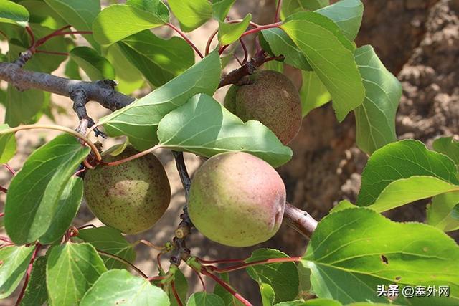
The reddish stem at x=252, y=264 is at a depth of 37.5 centimeters.
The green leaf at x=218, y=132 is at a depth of 36.3 centimeters.
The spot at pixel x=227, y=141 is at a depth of 36.4 centimeters.
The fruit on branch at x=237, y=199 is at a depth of 34.1 centimeters.
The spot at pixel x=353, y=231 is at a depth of 34.2 centimeters.
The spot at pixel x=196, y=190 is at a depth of 35.2 centimeters.
